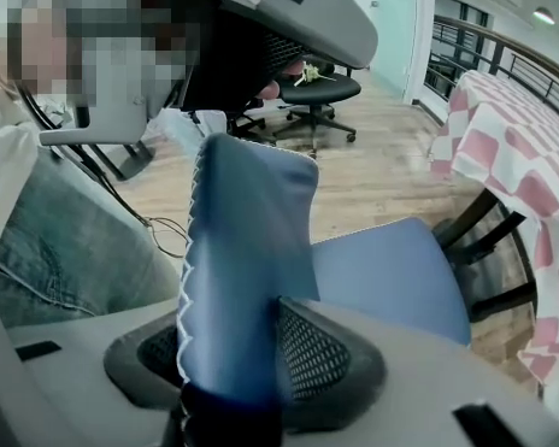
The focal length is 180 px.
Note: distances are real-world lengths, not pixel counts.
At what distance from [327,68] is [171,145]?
1.65 metres

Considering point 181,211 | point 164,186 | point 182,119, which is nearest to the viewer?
point 182,119

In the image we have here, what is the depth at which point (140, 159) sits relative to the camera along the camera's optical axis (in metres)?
1.53

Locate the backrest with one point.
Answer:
[249,242]

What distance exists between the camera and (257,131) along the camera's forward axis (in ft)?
4.92

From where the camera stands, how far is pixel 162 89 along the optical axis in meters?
0.06

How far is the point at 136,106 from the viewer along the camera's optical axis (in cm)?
5.2

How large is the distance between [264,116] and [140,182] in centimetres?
138.6

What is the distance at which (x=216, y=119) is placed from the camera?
0.87 m

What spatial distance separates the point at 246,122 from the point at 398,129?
134.7 cm

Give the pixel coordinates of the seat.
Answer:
(388, 278)

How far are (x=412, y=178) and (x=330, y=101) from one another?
0.74 m

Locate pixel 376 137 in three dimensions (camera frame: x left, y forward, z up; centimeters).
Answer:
(-80.8, 133.5, 66.6)

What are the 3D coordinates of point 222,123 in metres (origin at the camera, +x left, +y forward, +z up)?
(0.316, 0.917, 0.580)

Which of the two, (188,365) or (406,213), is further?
(406,213)

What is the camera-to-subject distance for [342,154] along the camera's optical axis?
1264 millimetres

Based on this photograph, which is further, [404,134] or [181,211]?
[404,134]

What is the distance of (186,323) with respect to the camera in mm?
71

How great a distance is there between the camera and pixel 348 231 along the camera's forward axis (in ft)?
3.17
